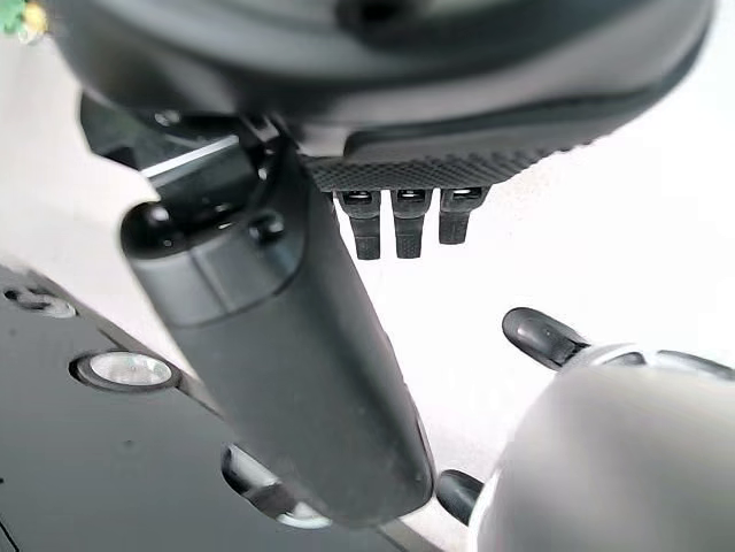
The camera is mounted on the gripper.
How far is point [280, 305] from me, looking through this camera, in cm? Digits only. 6.2
Is point [558, 339] nearer to the point the photo was taken from than point [687, 510]? Write 1 for yes and 0 for no. 0
Give me the depth of point [631, 501]. [cm] Digits only. 11.8
What's the depth to point [435, 303], in cm? Digits only. 58.3
If I'm looking through this camera, how far away is point [534, 269], in cm? Digits only. 52.6
